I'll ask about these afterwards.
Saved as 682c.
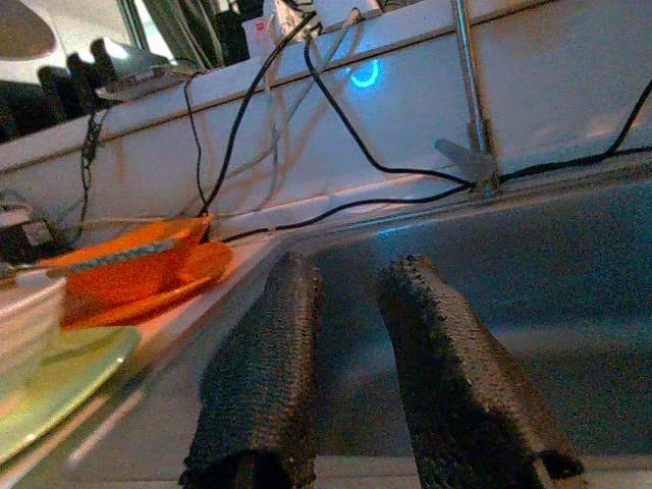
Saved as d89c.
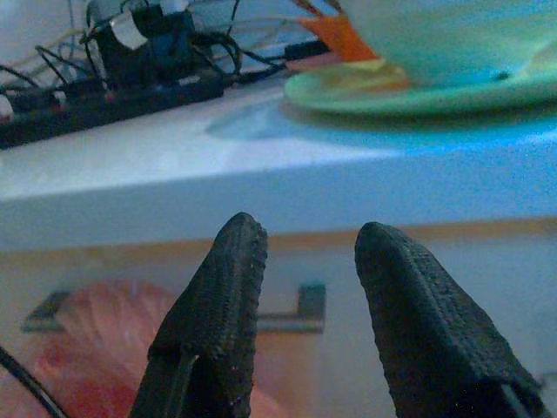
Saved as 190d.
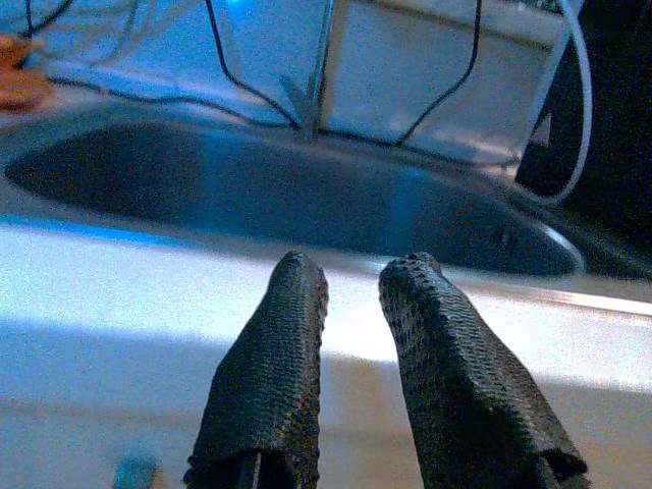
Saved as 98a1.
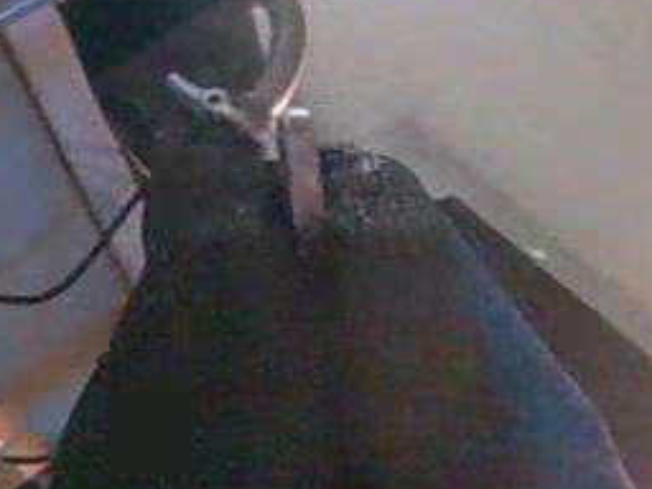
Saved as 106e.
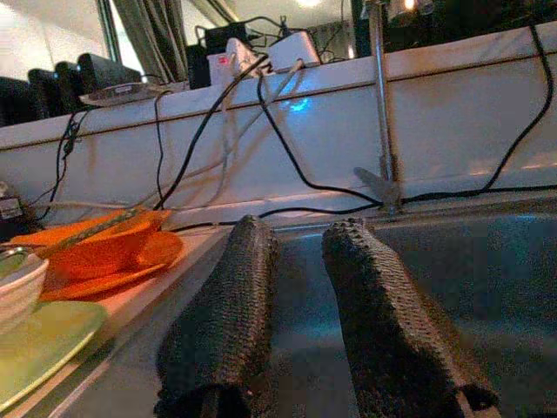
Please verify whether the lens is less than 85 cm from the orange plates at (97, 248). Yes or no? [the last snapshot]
Yes.
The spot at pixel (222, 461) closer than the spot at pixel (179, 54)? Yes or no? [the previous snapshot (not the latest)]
Yes.
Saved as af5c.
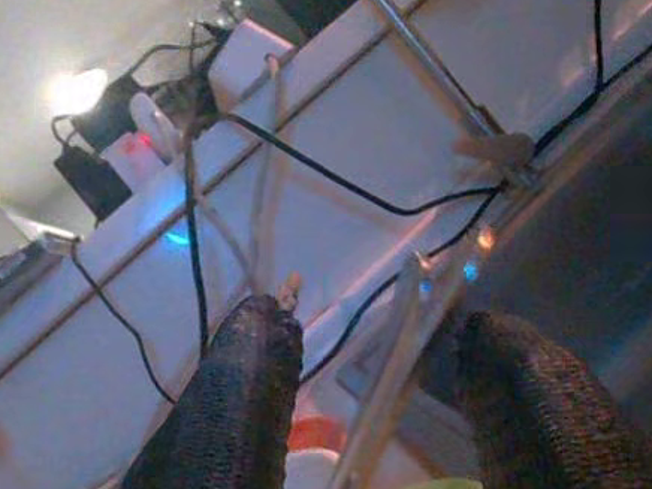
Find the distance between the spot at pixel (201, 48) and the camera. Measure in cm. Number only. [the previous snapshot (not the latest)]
60.5
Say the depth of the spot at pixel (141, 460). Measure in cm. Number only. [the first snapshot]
17.0
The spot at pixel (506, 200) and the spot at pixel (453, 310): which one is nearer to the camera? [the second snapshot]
spot at pixel (453, 310)
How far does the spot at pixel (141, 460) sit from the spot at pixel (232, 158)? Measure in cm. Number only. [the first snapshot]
45.1
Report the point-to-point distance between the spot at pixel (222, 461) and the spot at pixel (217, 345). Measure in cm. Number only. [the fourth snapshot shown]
0.9
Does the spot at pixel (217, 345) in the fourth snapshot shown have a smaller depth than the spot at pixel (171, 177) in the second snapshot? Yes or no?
Yes.
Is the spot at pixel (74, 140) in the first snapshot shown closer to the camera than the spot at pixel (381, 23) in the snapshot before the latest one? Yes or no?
No.
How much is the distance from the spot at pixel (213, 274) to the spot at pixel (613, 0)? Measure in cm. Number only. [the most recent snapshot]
48.2
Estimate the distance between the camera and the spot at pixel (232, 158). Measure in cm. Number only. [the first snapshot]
56.7
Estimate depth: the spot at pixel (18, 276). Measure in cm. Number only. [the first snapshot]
24.7
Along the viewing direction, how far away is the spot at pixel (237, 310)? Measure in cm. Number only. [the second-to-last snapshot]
6.3
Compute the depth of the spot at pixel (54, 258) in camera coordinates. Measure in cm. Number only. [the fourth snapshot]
72.5
